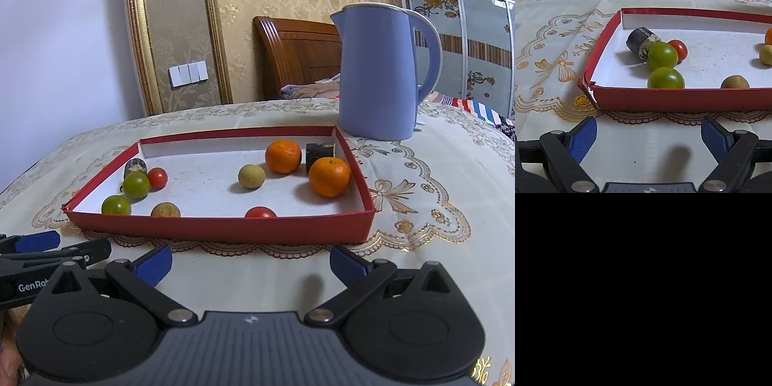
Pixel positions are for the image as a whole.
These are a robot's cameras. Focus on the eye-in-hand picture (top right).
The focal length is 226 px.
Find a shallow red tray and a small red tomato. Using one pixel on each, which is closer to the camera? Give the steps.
Shallow red tray: pixel (726, 99), depth ≈ 18.1 cm
Small red tomato: pixel (678, 50), depth ≈ 25.6 cm
Compare the depths: 18.1 < 25.6
Answer: shallow red tray
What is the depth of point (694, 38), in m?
0.322
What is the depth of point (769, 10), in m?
0.476
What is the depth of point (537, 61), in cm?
27.4
